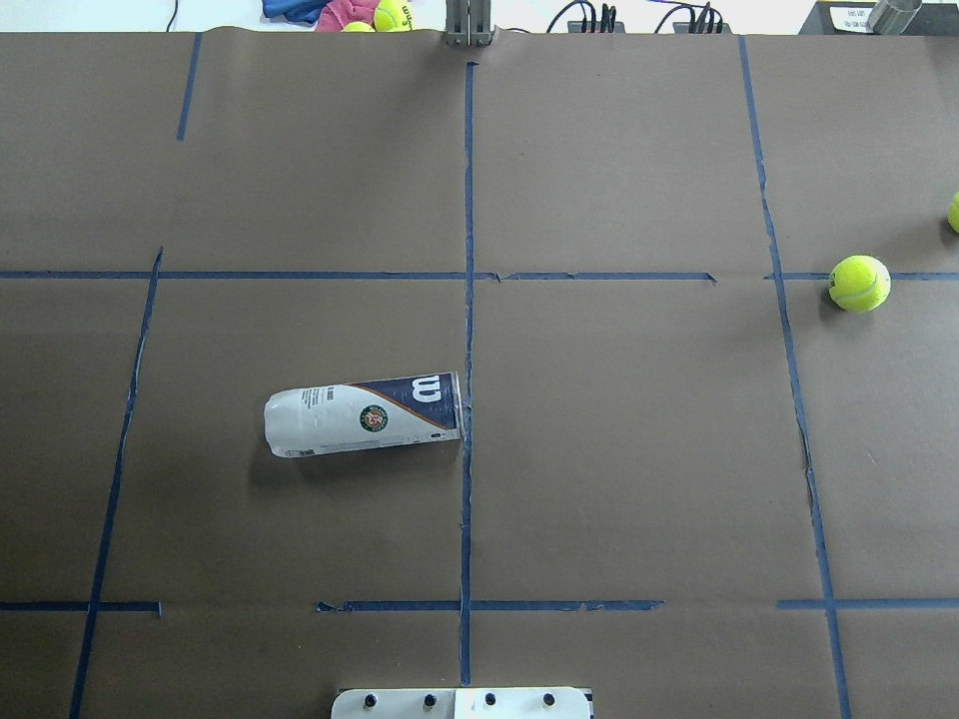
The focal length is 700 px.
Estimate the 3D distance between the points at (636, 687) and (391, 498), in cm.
33.0
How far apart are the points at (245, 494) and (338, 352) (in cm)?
19.8
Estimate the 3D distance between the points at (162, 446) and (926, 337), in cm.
93.8
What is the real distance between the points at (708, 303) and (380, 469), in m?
0.460
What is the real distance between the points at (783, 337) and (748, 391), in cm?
8.7
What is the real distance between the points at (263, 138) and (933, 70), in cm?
97.4
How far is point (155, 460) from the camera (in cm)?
81.0
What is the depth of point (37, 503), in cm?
79.1
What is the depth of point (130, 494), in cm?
79.3
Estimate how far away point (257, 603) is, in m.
0.757
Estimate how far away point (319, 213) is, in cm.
93.2
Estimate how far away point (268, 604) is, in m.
0.758
